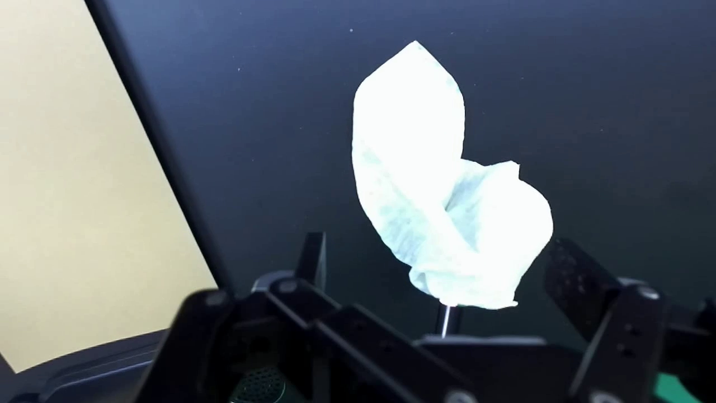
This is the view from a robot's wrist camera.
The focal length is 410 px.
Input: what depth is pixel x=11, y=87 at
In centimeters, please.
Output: ~42.4 cm.
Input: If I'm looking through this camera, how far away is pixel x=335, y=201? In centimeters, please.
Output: ~47.5 cm.
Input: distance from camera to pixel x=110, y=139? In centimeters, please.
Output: ~44.4 cm.
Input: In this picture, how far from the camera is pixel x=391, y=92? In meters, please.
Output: ~0.422 m.
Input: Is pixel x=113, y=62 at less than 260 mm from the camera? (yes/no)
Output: No.
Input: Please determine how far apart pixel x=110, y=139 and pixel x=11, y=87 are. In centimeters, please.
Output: ~10.4 cm.
